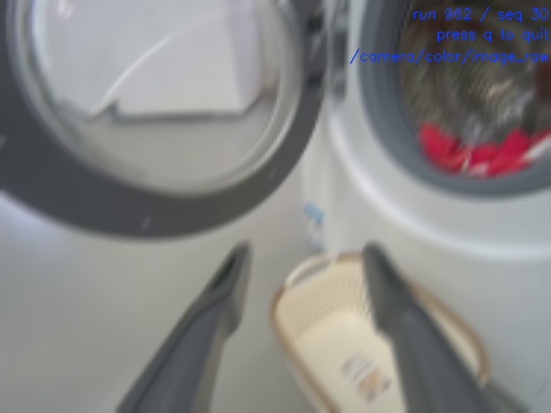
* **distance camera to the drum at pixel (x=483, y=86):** 62.6cm.
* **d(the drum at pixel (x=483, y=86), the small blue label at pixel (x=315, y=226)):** 51.4cm.
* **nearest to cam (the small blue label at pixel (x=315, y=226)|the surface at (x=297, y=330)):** The surface at (x=297, y=330).
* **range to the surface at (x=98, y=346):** 58.1cm.
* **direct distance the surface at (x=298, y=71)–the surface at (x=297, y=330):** 46.1cm.
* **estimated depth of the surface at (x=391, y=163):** 46.3cm.
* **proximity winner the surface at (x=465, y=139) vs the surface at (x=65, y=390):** The surface at (x=65, y=390).
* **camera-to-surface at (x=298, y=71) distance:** 44.4cm.
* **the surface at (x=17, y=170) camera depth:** 28.5cm.
